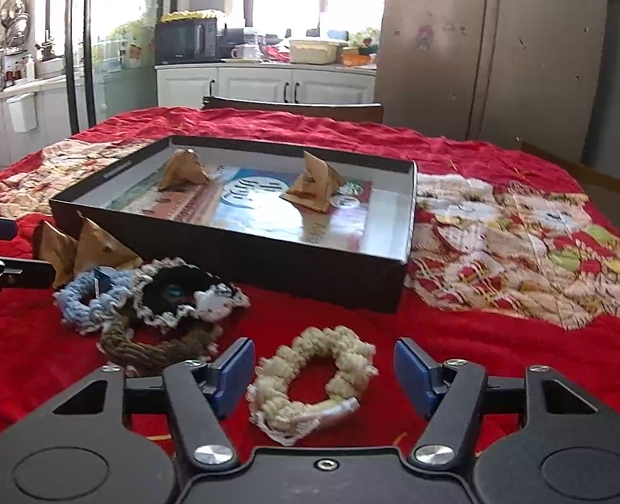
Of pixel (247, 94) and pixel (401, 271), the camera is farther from pixel (247, 94).
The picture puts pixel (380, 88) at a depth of 1.390 m.
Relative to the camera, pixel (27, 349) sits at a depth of 0.190 m.
